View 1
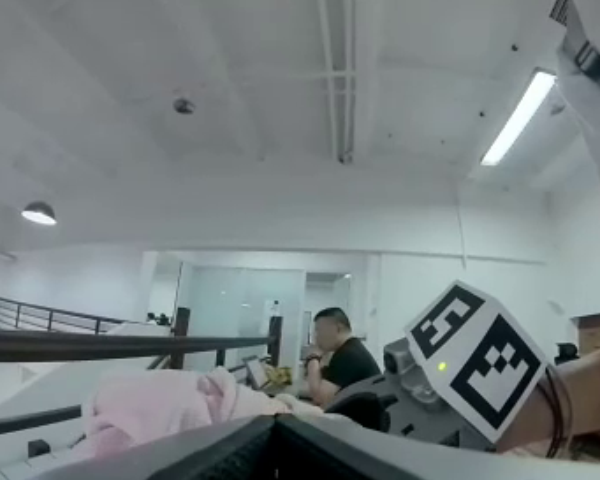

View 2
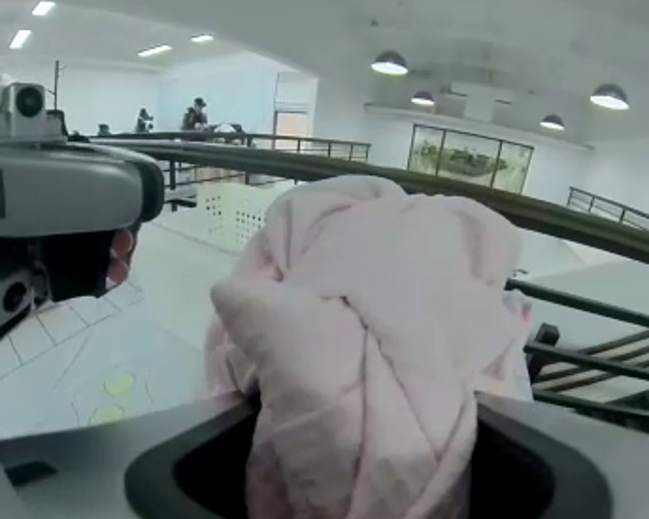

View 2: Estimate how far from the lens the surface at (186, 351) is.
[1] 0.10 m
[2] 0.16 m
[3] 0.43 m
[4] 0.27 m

3

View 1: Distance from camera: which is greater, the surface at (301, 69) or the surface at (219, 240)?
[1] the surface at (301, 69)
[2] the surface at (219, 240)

2

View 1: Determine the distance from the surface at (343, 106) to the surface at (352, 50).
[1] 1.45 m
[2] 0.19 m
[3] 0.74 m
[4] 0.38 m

3

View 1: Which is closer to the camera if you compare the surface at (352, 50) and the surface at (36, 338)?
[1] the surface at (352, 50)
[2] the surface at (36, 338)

2

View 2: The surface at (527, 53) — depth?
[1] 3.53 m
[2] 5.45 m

1

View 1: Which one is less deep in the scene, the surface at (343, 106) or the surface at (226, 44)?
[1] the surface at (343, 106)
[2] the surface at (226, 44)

2

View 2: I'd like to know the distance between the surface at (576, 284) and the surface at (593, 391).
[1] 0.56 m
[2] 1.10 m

2

